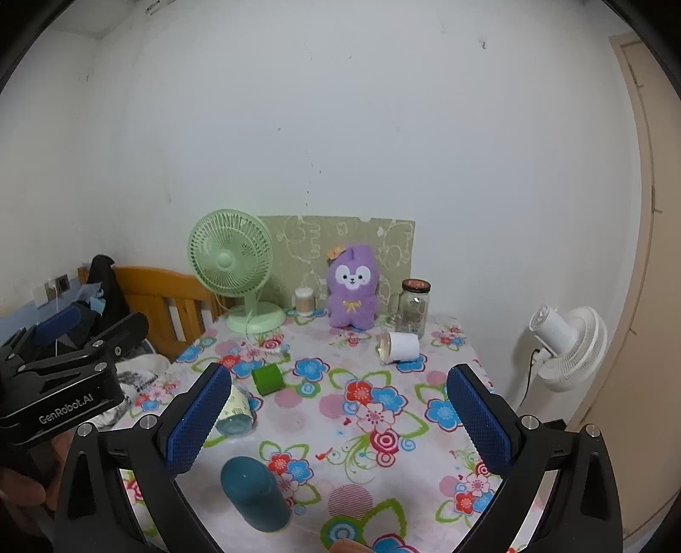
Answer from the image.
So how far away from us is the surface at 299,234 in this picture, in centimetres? It's 73.2 centimetres away.
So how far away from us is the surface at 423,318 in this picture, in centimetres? It's 62.4 centimetres away.
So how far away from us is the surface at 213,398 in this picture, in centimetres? It's 9.0 centimetres away.
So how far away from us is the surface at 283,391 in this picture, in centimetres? It's 46.1 centimetres away.
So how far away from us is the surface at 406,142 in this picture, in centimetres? It's 60.8 centimetres away.
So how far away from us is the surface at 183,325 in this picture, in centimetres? It's 84.7 centimetres away.
